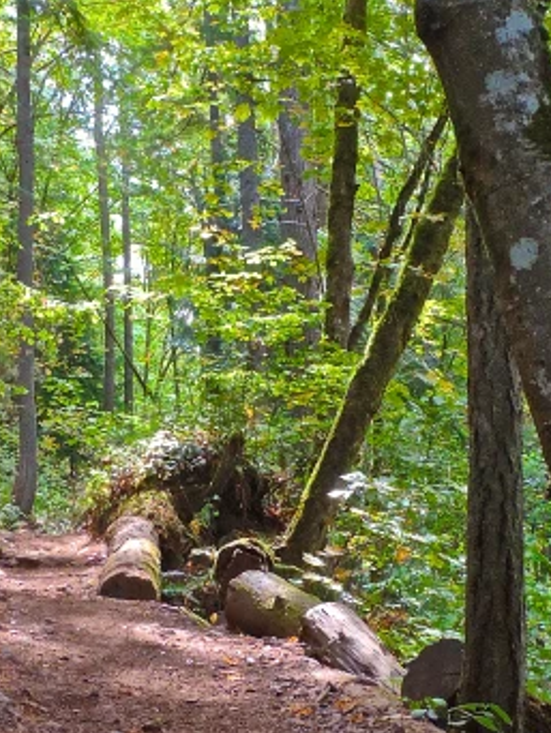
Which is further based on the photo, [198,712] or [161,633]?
[161,633]

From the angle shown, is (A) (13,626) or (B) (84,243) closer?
(A) (13,626)

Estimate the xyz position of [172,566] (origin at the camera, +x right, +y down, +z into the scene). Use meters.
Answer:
(-1.14, 2.22, 11.01)

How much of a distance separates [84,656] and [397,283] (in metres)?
3.85

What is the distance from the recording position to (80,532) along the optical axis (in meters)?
13.7

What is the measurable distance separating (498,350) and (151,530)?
21.0ft

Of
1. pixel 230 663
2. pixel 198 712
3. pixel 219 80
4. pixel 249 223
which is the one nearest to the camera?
pixel 198 712

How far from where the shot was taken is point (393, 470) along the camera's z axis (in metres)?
12.4

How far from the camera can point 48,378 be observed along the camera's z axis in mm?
25080

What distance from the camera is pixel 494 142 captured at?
3156 mm

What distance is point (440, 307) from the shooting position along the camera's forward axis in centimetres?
1166

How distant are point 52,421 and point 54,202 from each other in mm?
8297

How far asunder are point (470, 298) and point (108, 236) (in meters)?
23.1

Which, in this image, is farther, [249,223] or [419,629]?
[249,223]

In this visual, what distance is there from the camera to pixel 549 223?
121 inches

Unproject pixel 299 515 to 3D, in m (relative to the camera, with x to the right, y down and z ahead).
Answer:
(0.21, 1.41, 9.49)

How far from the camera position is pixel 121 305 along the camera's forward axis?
15282 millimetres

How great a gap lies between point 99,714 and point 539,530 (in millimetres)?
7805

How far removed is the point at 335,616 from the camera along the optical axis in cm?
701

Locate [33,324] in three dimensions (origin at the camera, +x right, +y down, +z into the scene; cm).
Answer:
(-384, -65, 1586)

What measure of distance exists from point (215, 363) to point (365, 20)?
6.23 m

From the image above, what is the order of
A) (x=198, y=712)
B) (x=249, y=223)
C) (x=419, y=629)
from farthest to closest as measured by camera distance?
(x=249, y=223), (x=419, y=629), (x=198, y=712)

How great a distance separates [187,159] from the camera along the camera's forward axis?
903 inches
